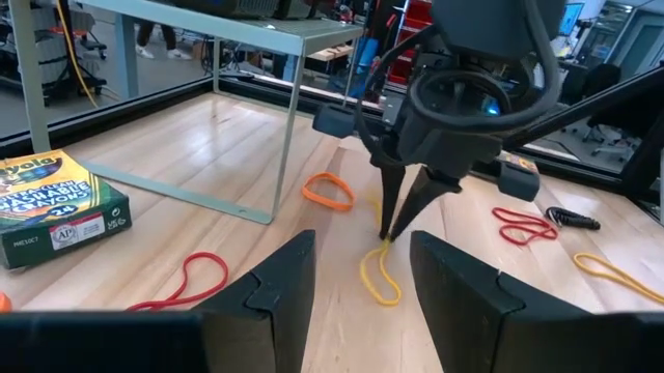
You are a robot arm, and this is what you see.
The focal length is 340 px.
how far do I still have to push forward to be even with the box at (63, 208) 10.3 centimetres or so.
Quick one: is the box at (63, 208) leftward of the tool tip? yep
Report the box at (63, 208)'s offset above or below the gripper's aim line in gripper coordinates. Go 3.1 centimetres down.
